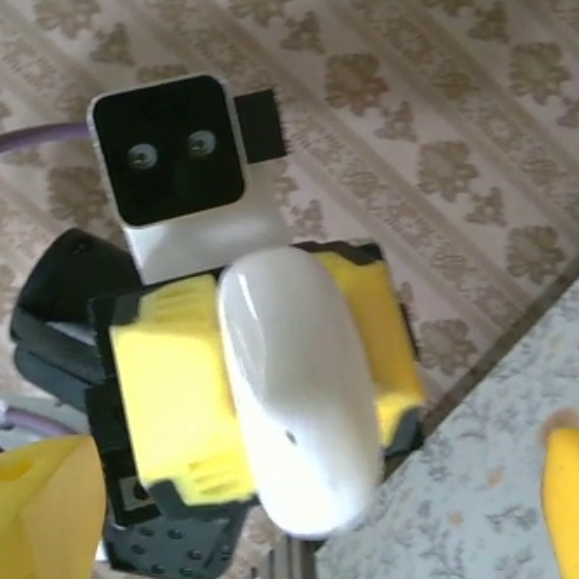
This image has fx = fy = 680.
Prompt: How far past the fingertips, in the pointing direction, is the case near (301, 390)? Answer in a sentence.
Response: Measured along the approach axis, the fingertips are short of the case near (301, 390) by 0.011 m.

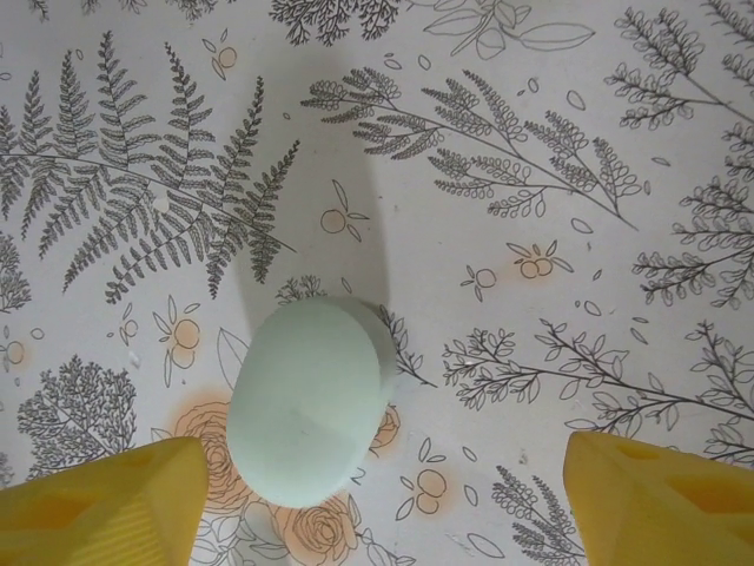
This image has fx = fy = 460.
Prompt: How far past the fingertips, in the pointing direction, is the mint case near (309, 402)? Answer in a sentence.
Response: Measured along the approach axis, the fingertips are short of the mint case near (309, 402) by 0.022 m.

